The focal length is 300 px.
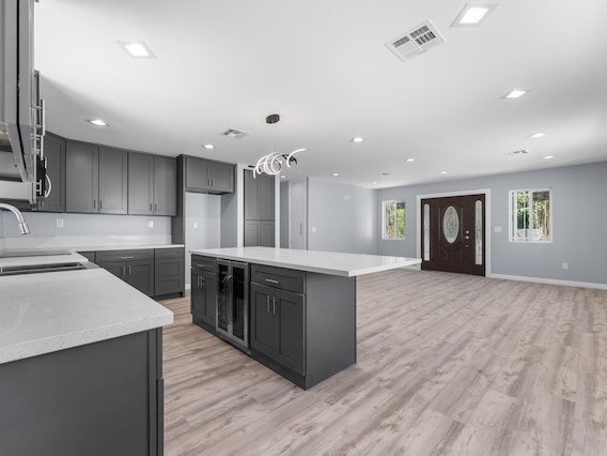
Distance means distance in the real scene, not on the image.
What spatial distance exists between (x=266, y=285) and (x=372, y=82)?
1.92 metres

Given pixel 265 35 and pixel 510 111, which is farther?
pixel 510 111

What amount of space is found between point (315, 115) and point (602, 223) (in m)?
5.95

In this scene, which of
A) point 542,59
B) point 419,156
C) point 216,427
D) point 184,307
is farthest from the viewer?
point 419,156

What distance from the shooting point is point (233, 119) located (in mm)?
3438

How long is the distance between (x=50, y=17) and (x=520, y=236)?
8.03 meters

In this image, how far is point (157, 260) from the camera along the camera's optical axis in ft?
15.3

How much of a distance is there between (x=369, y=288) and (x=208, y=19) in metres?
4.95

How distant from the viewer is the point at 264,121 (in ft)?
11.5

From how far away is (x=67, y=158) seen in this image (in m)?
4.20

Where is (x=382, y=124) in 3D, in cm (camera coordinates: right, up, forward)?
(94, 123, 365)

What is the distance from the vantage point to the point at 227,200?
5853 millimetres

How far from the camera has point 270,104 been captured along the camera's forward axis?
3033mm

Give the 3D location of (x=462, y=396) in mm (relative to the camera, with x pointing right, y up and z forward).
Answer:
(1076, -1144, 2081)

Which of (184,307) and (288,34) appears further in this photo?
(184,307)

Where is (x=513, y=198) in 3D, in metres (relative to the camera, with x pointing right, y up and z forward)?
(4.62, 0.65, 6.77)

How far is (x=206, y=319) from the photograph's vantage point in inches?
129

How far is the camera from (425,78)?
2.54 meters

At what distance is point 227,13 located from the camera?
1.78 m

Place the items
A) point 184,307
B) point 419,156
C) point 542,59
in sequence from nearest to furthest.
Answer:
point 542,59
point 184,307
point 419,156

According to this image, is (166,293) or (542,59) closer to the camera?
(542,59)

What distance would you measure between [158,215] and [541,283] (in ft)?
24.8

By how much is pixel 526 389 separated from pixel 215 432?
2.13 meters
